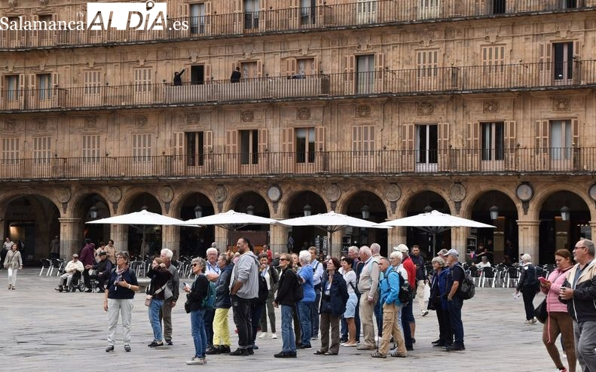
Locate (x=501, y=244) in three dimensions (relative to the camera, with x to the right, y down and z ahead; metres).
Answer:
(8.03, 2.31, 46.81)

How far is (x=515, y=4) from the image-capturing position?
1724 inches

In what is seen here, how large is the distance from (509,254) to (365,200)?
20.9 feet

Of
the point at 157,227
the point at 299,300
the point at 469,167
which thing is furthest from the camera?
the point at 157,227

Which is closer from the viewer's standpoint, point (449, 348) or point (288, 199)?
point (449, 348)

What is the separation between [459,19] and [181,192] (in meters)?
13.9

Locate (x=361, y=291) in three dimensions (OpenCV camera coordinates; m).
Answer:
(1.06, 1.77, 19.81)

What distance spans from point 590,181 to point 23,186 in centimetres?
2493

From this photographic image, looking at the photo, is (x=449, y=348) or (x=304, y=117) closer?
(x=449, y=348)

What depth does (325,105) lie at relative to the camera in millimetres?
47156

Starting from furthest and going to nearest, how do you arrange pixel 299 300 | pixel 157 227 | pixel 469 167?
1. pixel 157 227
2. pixel 469 167
3. pixel 299 300

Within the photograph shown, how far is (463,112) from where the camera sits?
44.8 metres

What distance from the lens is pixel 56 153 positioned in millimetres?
52031

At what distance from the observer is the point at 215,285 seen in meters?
18.8

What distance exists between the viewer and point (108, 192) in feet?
169

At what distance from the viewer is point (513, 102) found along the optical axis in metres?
43.9

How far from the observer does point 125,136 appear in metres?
50.8

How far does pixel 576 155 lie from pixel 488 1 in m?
6.82

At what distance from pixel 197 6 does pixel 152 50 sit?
2.67 m

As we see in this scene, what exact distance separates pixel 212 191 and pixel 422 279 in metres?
22.8

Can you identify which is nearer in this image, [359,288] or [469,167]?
[359,288]

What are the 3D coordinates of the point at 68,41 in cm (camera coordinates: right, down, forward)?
(-1007, -632, 5197)

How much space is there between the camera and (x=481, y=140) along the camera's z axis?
44531mm
